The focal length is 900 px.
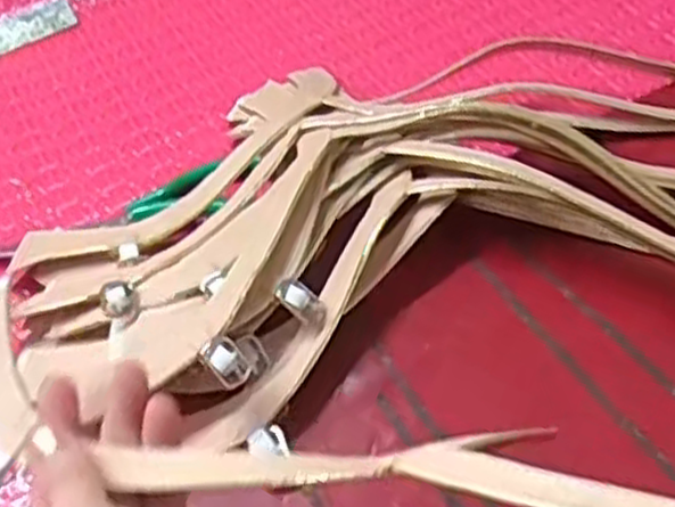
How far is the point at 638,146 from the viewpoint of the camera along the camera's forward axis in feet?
1.41

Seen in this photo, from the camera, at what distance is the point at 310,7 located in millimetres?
573

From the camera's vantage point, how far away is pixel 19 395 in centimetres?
29.6

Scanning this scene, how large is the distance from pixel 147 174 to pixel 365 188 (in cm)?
13.9

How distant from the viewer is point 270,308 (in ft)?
1.21

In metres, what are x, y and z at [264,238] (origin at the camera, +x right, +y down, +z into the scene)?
(-0.031, -0.006, 0.382)

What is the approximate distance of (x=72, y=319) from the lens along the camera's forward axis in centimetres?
38.3

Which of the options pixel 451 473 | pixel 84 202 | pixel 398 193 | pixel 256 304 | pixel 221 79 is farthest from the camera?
pixel 221 79

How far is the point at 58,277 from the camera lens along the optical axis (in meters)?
0.42

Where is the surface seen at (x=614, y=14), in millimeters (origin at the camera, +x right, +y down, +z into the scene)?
(167, -145, 547)

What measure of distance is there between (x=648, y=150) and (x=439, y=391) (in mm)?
158

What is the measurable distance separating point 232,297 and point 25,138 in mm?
220

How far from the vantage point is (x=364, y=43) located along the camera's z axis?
21.41 inches

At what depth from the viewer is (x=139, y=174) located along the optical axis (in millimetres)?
490

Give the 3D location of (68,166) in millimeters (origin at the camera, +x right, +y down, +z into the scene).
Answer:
(-149, -48, 497)

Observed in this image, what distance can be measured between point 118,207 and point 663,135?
10.92 inches

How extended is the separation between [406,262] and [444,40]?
0.642 feet

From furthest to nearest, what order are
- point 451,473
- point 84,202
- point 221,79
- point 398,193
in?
point 221,79 → point 84,202 → point 398,193 → point 451,473

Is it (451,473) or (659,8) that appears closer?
(451,473)

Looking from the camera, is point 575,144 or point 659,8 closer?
point 575,144

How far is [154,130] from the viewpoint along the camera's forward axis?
0.51 meters

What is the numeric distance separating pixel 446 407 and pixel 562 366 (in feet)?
0.17

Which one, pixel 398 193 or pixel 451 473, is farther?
pixel 398 193
